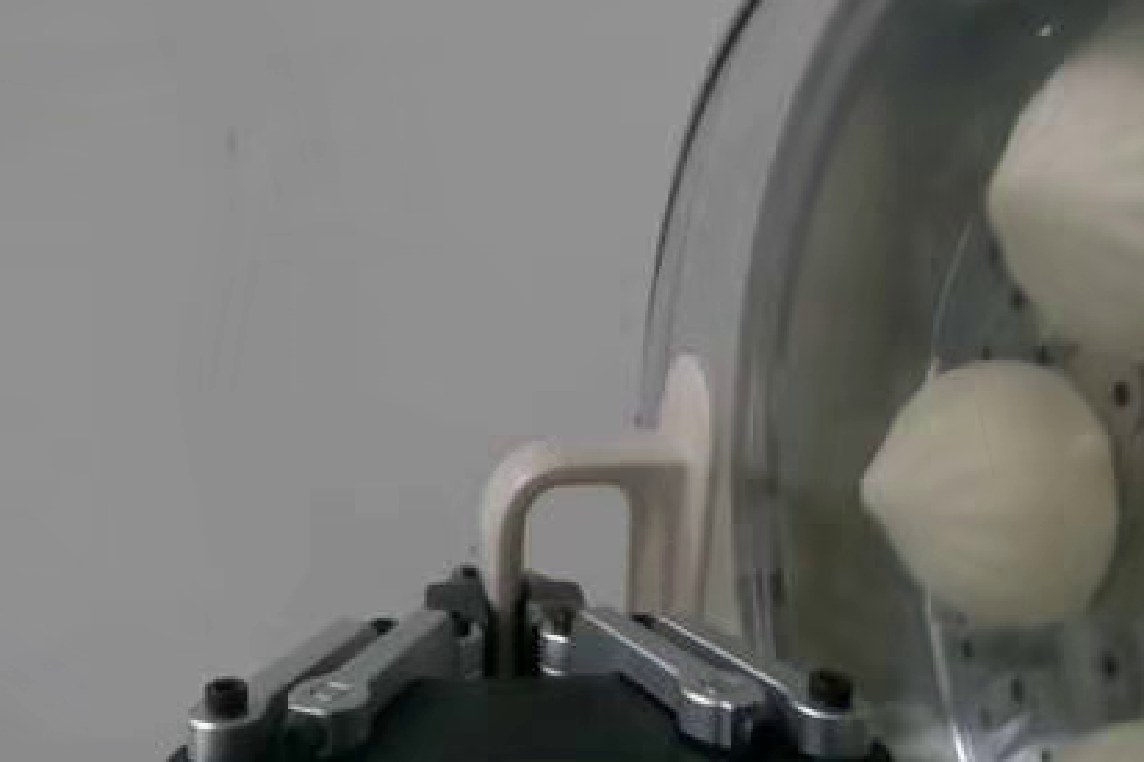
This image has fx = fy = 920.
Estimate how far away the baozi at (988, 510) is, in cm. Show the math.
Real size ≈ 7.0 cm
Opposite edges: (917, 582), (1091, 408)
Size in pixels = sqrt((1091 - 917)^2 + (582 - 408)^2) = 246 px
Depth = focal length * real size / size in pixels = 920 * 7.0 / 246 = 26.2 cm
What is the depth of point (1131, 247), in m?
0.19
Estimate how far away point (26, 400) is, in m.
0.52
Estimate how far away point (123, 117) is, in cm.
50.5
